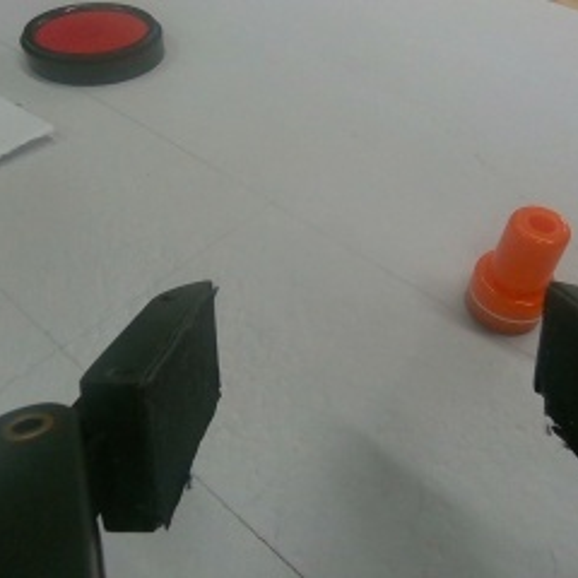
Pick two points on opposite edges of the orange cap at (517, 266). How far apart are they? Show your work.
True span ≈ 3.9 cm
Edges: (495, 328), (539, 208)
Apparent span = sqrt((539 - 495)^2 + (328 - 208)^2) = 128 px
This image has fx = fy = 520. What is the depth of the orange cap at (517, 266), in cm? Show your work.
Distance from the camera = focal length * true span / apparent span = 520 * 3.9 / 128 = 15.8 cm
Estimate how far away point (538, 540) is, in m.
0.13
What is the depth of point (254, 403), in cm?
14.7
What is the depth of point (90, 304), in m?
0.17
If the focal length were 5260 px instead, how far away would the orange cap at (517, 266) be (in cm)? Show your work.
Distance from the camera = focal length * true span / apparent span = 5260 * 3.9 / 128 = 160.3 cm
